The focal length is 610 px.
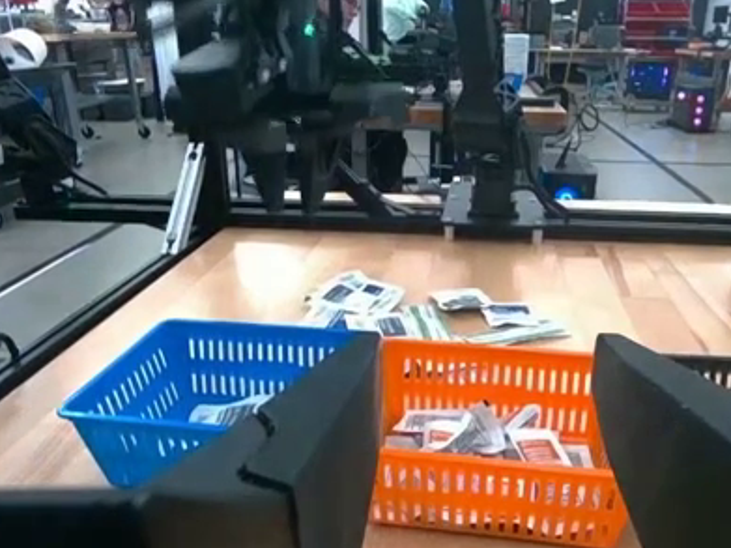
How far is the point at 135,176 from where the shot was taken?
299.3 centimetres

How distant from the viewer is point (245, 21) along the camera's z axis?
387mm

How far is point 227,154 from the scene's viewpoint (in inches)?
30.51

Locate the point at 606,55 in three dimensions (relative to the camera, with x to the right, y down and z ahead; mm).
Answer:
(1583, -1435, 3850)

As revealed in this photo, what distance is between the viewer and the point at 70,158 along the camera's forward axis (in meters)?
0.849

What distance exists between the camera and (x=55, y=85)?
128.80 inches

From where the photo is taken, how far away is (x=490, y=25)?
2.032 ft

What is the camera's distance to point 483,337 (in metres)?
0.490

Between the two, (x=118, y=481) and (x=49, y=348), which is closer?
(x=118, y=481)

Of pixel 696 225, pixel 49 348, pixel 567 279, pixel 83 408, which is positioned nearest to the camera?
pixel 83 408

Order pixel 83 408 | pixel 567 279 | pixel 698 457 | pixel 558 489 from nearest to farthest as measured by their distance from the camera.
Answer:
pixel 698 457 → pixel 558 489 → pixel 83 408 → pixel 567 279

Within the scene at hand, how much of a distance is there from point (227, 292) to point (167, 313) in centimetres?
6.2

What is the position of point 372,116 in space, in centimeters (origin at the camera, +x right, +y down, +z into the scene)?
(0.5, -10.0, 38.8)

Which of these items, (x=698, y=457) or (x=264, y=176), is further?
(x=264, y=176)

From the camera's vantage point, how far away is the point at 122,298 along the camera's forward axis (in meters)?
0.598

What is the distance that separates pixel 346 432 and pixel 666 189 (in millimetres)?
3030

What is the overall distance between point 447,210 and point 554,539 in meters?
0.501

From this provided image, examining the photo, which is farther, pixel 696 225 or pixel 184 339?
pixel 696 225

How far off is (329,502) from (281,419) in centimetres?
1.2

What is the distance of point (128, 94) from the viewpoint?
14.304 feet

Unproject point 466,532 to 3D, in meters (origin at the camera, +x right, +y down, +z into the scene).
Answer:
(0.052, 0.131, 0.307)

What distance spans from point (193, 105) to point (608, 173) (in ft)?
9.930

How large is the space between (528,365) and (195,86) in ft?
0.875
